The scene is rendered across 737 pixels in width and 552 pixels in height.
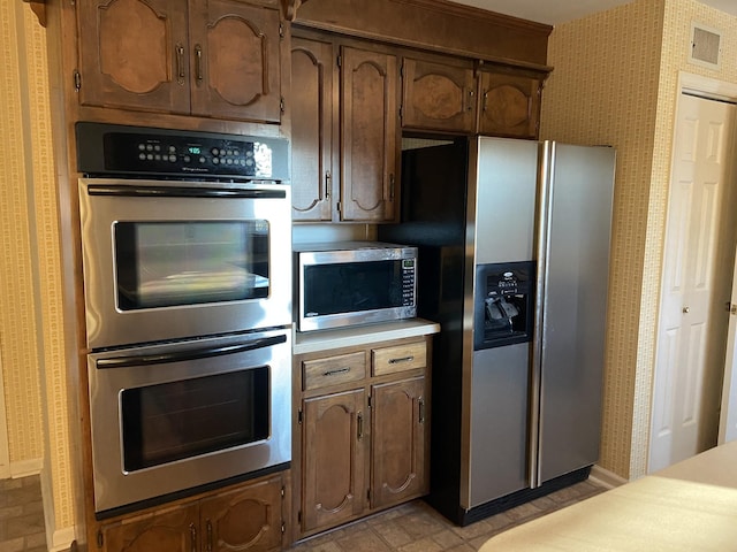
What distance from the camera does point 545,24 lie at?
311 centimetres

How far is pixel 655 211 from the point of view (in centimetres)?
275

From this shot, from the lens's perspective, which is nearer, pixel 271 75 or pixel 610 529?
pixel 610 529

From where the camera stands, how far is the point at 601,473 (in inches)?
117

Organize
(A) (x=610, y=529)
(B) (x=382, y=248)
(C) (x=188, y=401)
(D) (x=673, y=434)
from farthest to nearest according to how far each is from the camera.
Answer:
(D) (x=673, y=434) > (B) (x=382, y=248) > (C) (x=188, y=401) > (A) (x=610, y=529)

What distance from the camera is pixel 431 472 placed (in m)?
2.71

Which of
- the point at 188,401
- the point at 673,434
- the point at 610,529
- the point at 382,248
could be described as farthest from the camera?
the point at 673,434

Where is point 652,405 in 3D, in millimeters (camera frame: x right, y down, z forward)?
(1559, 711, 2891)

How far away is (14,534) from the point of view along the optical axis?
2.54 m

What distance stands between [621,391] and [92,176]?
2.73 m

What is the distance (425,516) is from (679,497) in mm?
1761

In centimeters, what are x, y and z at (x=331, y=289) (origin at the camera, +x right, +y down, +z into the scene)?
(-17, 6, 239)

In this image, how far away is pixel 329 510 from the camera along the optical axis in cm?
242

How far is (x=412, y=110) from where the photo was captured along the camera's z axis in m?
2.74

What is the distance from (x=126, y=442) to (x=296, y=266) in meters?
0.93

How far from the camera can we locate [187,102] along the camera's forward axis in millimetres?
1838

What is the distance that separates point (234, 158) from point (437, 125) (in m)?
1.32

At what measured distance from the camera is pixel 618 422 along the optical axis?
9.51 feet

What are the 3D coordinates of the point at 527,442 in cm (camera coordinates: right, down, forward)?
(81, 85, 268)

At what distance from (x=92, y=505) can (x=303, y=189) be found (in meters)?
1.52

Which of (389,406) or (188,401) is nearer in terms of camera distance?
(188,401)

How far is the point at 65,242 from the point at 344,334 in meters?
1.17
